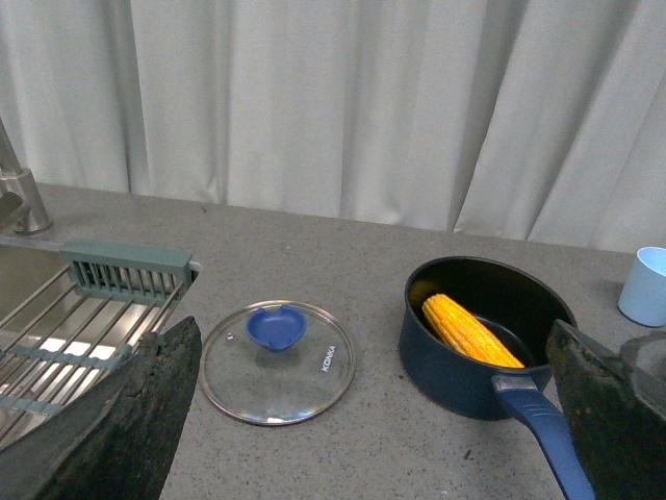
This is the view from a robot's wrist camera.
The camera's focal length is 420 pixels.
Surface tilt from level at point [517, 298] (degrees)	88°
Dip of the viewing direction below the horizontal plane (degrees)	33°
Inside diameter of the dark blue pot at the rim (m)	0.16 m
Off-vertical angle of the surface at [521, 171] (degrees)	3°
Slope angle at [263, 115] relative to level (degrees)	88°
